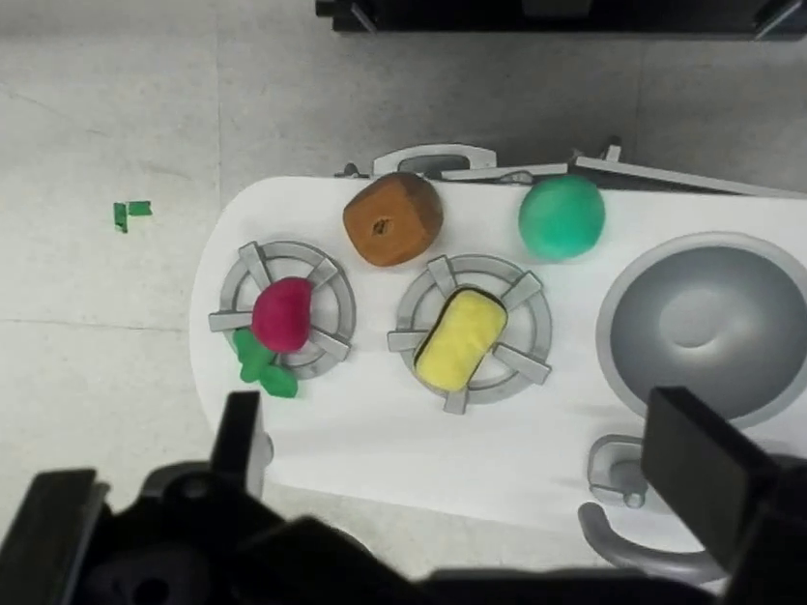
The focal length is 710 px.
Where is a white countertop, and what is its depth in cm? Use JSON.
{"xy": [389, 443], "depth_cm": 67.2}
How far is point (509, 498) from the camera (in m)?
0.648
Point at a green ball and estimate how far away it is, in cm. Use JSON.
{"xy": [562, 217], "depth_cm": 54.9}
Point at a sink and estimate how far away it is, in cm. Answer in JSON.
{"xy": [717, 319], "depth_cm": 57.5}
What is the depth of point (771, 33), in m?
0.896
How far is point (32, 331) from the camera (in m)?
1.312
